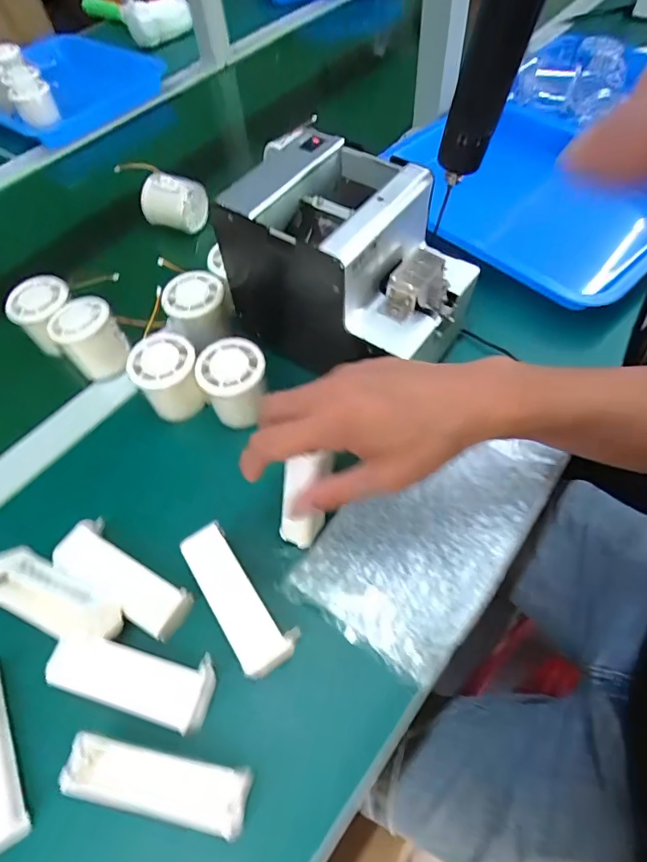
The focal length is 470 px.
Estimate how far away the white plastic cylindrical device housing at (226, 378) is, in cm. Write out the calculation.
Opposite edges: (231, 337), (231, 429)
Actual size ~ 7.8 cm
Apparent size = 429 - 337 = 92 px
Distance = focal length * actual size / apparent size = 470 * 7.8 / 92 = 39.8 cm
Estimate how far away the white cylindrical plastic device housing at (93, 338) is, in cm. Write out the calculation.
Opposite edges: (65, 304), (121, 373)
Actual size ~ 8.6 cm
Apparent size = sqrt((121 - 65)**2 + (373 - 304)**2) = 89 px
Distance = focal length * actual size / apparent size = 470 * 8.6 / 89 = 45.4 cm
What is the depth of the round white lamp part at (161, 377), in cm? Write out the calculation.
Opposite edges: (142, 339), (199, 412)
Actual size ~ 8.3 cm
Apparent size = sqrt((199 - 142)**2 + (412 - 339)**2) = 93 px
Distance = focal length * actual size / apparent size = 470 * 8.3 / 93 = 41.9 cm
